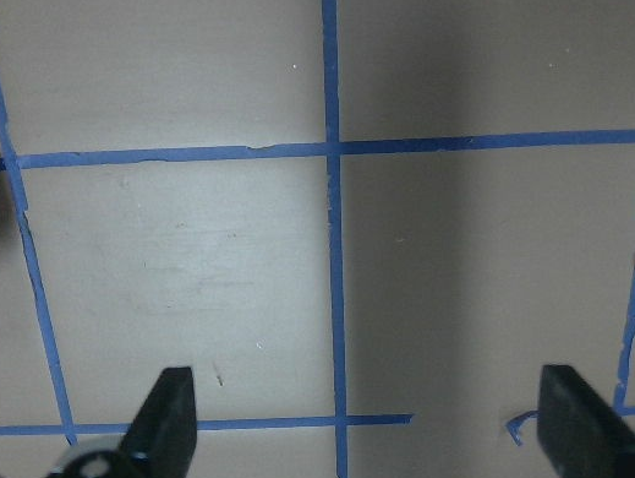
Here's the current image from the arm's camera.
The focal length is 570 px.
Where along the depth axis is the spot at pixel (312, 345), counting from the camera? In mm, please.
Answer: 454
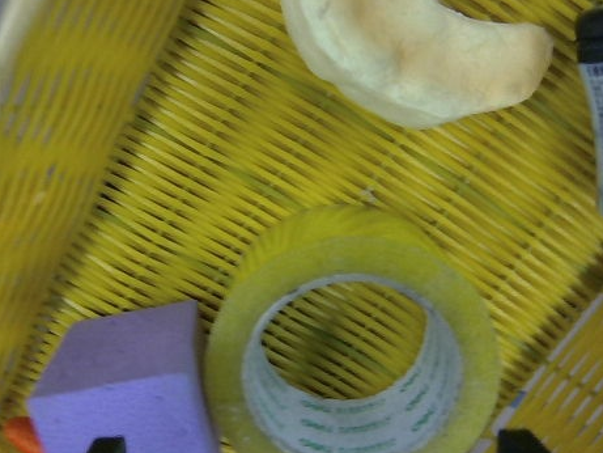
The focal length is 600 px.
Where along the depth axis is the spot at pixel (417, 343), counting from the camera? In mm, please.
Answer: 281
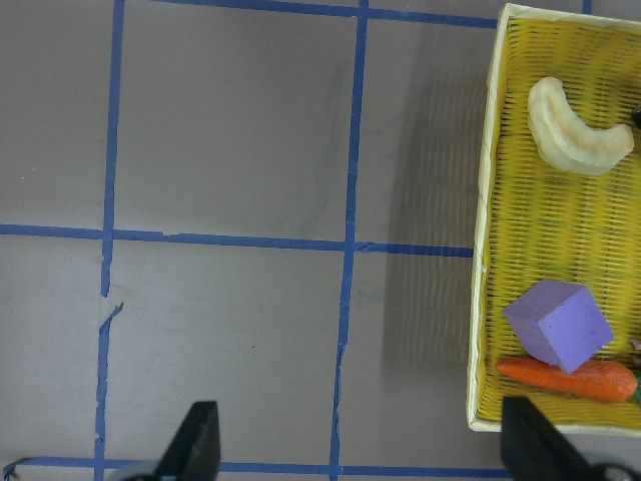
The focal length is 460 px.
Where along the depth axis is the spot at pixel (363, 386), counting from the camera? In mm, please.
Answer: 489
